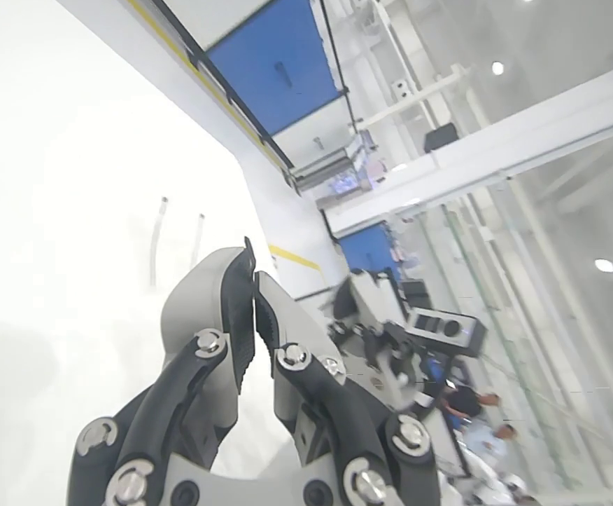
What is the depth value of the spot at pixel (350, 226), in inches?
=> 179.5 inches, roughly.
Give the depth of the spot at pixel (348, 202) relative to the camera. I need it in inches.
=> About 178.5 inches from the camera.
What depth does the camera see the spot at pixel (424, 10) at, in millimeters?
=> Somewhere near 5264 millimeters.
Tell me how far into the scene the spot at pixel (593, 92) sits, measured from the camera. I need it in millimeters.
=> It's roughly 3235 millimeters from the lens.
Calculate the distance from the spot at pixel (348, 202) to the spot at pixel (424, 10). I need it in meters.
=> The distance is about 3.229 meters.
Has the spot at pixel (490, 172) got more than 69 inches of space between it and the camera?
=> Yes.
